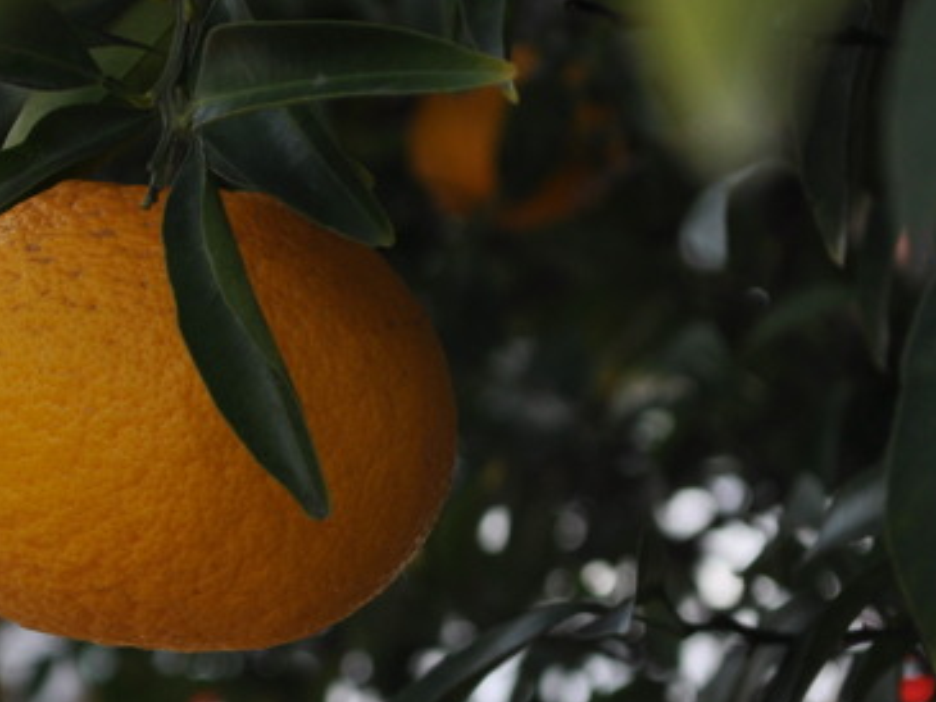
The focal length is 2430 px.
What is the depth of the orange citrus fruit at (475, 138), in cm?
124.5
